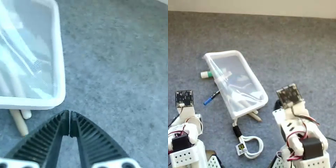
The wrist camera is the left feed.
- depth difference (the spot at [5, 101] farther than the spot at [59, 119]): 0.064m
- depth difference (the pouch at pixel [16, 52] farther than the beige sticks at pixel [20, 122]): 0.044m
- depth difference (the spot at [124, 14] farther than the spot at [37, 84]): 0.112m
- depth difference (the spot at [160, 124] farther than the spot at [17, 128]): 0.052m
- the spot at [28, 161] depth from viewpoint: 0.075m
- distance between the pouch at pixel [16, 52] and the beige sticks at pixel [20, 122]: 0.110m
- Euclidean distance the spot at [124, 14] to the spot at [28, 161]: 0.348m
